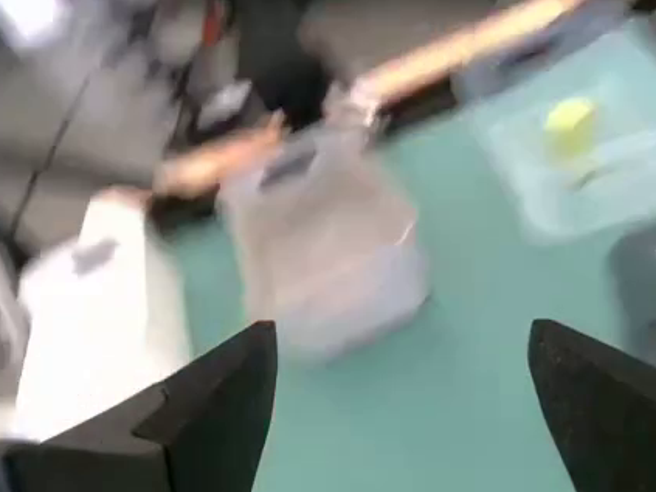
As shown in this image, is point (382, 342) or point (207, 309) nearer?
point (382, 342)

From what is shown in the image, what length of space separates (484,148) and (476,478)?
0.309 m

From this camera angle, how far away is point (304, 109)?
1.694 feet

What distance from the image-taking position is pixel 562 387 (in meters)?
0.089

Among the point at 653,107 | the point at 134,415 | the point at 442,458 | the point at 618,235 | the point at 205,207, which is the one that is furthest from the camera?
the point at 205,207

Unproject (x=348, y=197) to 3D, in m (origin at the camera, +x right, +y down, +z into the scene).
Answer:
(0.020, -0.047, 0.493)

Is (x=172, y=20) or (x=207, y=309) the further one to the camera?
(x=172, y=20)

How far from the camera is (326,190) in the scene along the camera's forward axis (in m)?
0.492

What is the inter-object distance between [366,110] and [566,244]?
284 mm

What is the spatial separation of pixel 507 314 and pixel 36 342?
0.394m

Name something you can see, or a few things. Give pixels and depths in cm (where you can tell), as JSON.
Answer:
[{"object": "yellow block", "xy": [568, 121], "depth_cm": 37.0}, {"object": "clear bin", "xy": [599, 159]}]

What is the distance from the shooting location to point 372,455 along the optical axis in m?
0.316

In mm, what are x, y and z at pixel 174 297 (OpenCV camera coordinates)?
(-141, 47, 469)

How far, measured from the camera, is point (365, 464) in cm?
31.3

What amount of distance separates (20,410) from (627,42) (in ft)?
1.832

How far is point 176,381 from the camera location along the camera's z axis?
7.5 cm

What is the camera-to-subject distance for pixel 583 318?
0.323 meters

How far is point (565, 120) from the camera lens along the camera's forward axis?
0.373 m
